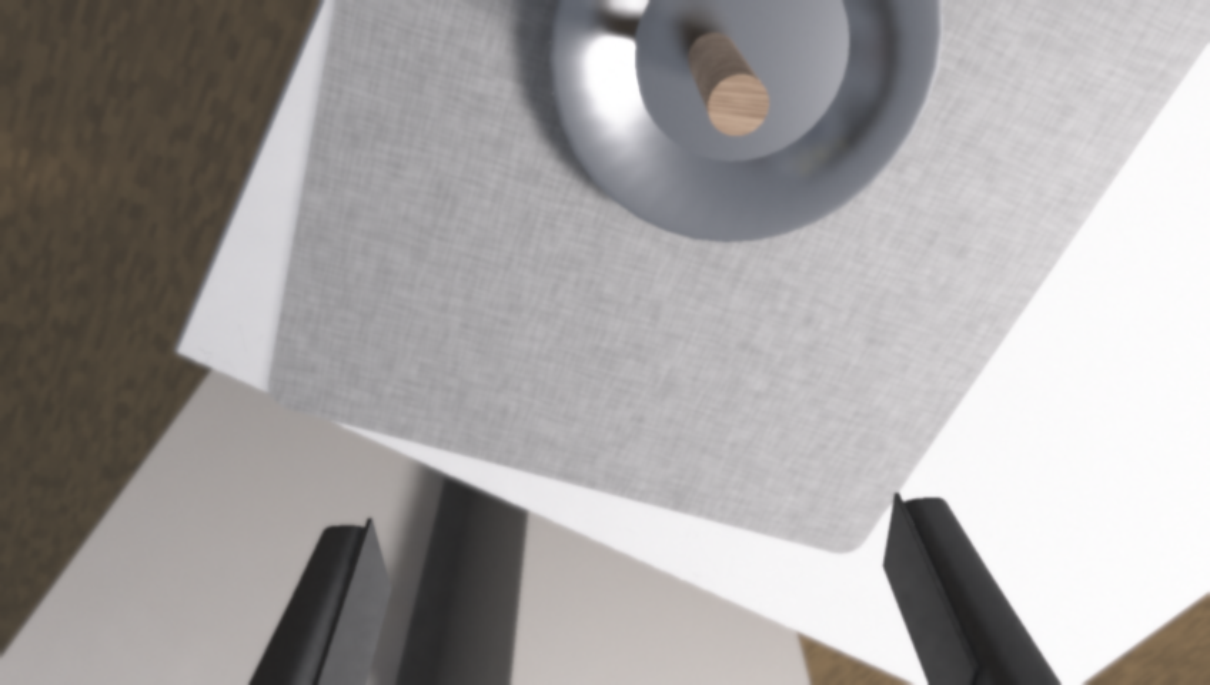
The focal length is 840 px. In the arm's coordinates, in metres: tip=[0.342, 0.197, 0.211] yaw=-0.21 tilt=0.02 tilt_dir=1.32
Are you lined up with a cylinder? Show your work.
Cylinder: at (728, 84)
Spot straight below the gripper: (608, 76)
Offset right in the picture ≈ 0.045 m
Offset up in the picture ≈ 0.013 m
Picture right, in the arm's axes = (cos(yaw), sin(yaw)) = (cos(-0.21), sin(-0.21)) = (0.978, -0.208)
Picture up, in the arm's axes = (-sin(yaw), cos(yaw)) = (0.208, 0.978)
Move = offset right × picture right + offset up × picture up = 0.045 × (0.978, -0.208) + 0.013 × (0.208, 0.978) = (0.047, 0.003) m
Goal = tip + move = (0.342, 0.197) + (0.047, 0.003) = (0.389, 0.200) m
Distance to move = √(0.047² + 0.003²) = 0.047 m
Lined up (within 0.02 m)? 0.047 ≥ 0.02, so no
